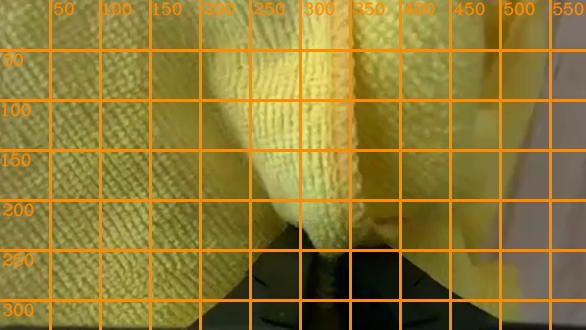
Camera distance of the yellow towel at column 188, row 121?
11.0 centimeters.
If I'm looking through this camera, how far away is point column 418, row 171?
9.2 centimeters.
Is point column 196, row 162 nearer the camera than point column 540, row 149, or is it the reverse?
Point column 196, row 162.
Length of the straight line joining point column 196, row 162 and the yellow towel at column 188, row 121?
1.0 centimeters.
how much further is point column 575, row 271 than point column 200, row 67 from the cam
9.7 centimeters.
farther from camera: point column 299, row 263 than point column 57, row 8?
No.
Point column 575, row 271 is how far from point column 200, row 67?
19.7 centimeters.
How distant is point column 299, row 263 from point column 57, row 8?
8.5 centimeters.
